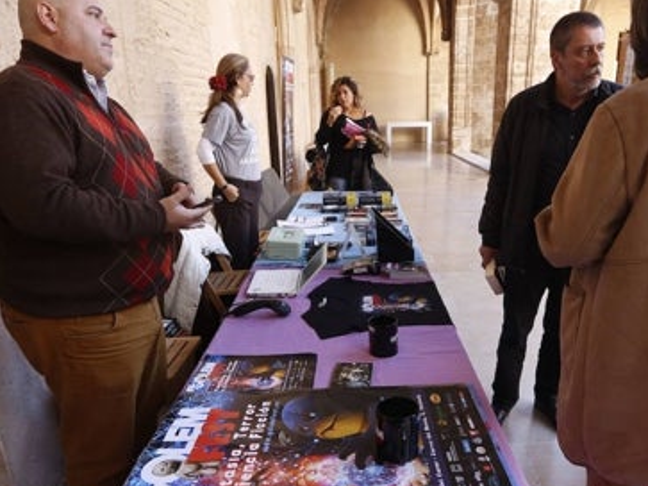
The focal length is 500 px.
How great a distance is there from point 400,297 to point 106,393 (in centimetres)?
108

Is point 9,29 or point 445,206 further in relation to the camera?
point 445,206

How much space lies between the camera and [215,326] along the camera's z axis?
3066mm

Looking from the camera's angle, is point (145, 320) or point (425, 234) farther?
point (425, 234)

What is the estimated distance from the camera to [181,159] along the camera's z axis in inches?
160

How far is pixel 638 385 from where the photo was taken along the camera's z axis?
1.09 metres

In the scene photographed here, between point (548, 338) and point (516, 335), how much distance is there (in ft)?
0.62

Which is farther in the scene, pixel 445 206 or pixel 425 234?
pixel 445 206

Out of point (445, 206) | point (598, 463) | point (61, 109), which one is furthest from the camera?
point (445, 206)

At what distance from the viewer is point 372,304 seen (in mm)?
1888

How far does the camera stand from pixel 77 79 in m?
1.56

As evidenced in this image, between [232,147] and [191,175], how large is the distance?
0.82 meters

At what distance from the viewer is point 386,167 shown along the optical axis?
11.7m

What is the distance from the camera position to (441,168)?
11.1 meters

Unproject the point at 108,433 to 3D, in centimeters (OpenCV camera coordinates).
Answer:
(-70, 62, 165)

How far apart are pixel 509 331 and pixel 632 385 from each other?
124 cm

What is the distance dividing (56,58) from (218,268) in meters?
2.36

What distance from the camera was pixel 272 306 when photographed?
6.09 feet

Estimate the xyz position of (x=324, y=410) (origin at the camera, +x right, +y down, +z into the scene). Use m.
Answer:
(0.00, 0.40, 1.20)

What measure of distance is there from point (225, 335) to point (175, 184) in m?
0.57

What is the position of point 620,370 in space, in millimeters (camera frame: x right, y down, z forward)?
(691, 297, 1110)

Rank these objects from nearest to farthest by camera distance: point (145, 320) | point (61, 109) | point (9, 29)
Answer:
point (61, 109) < point (145, 320) < point (9, 29)

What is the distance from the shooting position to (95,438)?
1.65m
